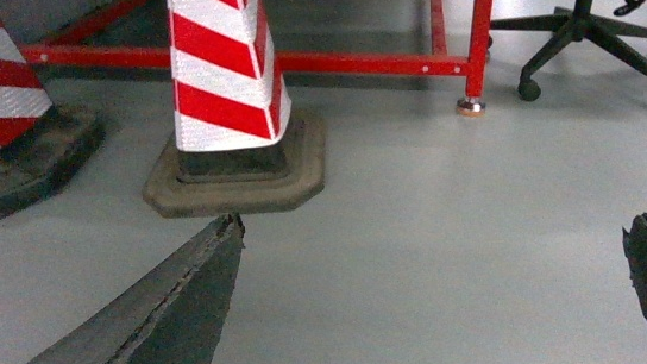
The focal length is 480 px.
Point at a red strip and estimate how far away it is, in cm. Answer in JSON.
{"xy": [194, 38], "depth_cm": 86.3}
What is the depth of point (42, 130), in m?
1.061
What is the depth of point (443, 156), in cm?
111.3
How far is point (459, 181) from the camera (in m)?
1.036
